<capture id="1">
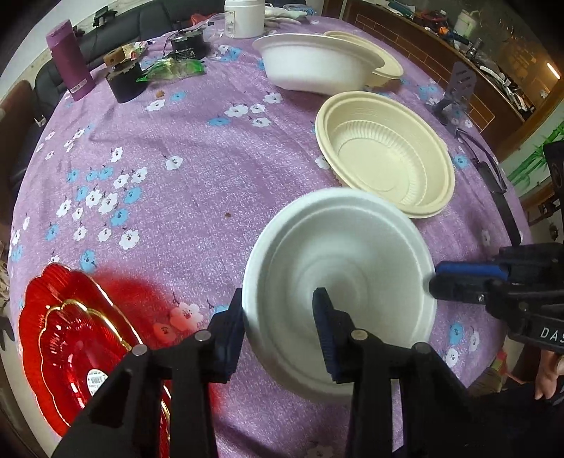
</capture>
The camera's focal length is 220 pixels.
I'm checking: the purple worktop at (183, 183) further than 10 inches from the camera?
no
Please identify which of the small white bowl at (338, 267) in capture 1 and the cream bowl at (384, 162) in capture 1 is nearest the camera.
the small white bowl
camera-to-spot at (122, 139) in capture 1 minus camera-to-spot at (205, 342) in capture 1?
4.8 inches
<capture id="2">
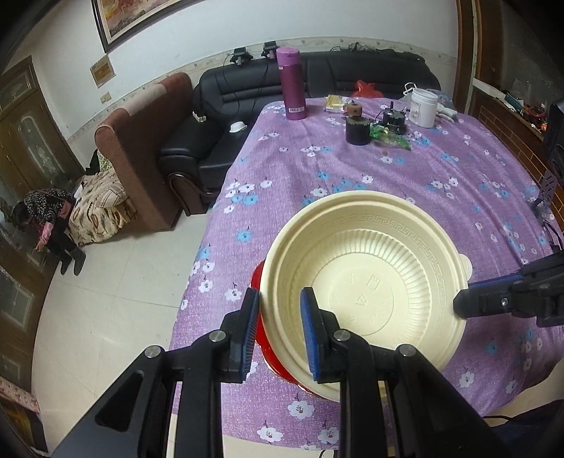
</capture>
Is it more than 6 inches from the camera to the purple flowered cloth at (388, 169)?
yes
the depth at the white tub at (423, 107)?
17.3 inches
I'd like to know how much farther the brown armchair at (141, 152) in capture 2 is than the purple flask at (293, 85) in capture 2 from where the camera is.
21.1 inches
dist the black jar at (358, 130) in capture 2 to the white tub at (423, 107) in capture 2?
10.7 inches
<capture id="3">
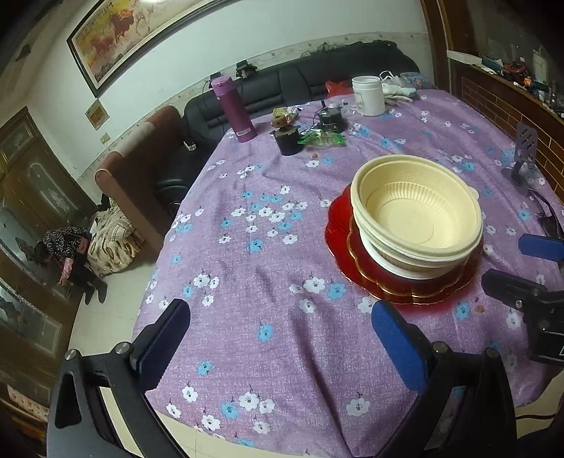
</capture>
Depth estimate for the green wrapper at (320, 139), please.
18.0 inches
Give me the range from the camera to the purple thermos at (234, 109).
21.9 inches
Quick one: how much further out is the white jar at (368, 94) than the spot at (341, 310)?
8.5 inches
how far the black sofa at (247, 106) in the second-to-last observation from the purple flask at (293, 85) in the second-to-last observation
40.8 inches
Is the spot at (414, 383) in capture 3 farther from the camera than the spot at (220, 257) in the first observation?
no
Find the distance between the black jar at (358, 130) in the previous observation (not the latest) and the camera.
16.7 inches
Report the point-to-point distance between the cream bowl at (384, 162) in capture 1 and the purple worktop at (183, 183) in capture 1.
8.3 inches
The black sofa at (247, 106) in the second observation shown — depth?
52.8 inches
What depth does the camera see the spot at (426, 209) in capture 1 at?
5.7 inches
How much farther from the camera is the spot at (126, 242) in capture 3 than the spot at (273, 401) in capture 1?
50.5 inches
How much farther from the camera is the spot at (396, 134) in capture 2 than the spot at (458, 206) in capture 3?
10.2 inches
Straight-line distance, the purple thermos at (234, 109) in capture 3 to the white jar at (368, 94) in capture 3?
15.1 inches
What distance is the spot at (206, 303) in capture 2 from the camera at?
10.4 inches
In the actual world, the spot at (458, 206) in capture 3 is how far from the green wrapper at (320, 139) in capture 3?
13.8 inches
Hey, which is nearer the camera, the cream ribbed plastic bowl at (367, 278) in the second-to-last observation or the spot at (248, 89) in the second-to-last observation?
the cream ribbed plastic bowl at (367, 278) in the second-to-last observation
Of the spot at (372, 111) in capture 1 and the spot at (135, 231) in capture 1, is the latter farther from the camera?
no
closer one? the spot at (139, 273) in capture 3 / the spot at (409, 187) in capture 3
the spot at (409, 187) in capture 3
